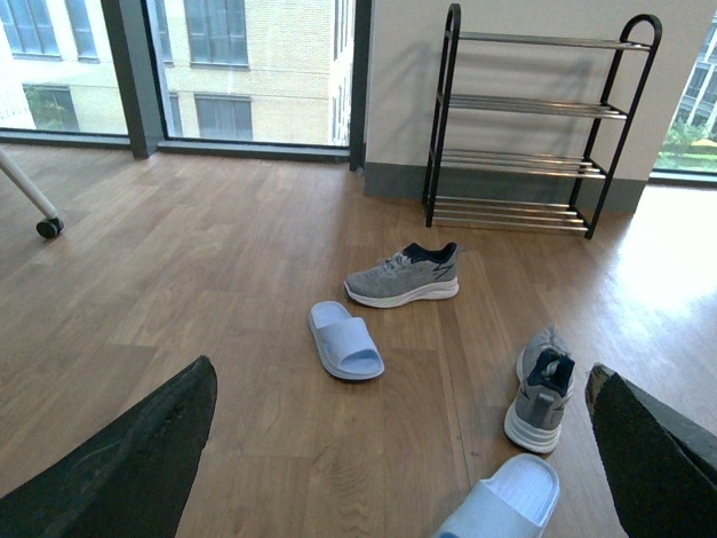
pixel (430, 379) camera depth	0.80 m
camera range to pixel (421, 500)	0.61 m
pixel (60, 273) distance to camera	1.09 m
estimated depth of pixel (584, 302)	1.02 m
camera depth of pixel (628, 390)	0.09 m
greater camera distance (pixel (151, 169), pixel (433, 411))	pixel (151, 169)
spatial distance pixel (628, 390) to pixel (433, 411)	0.69 m
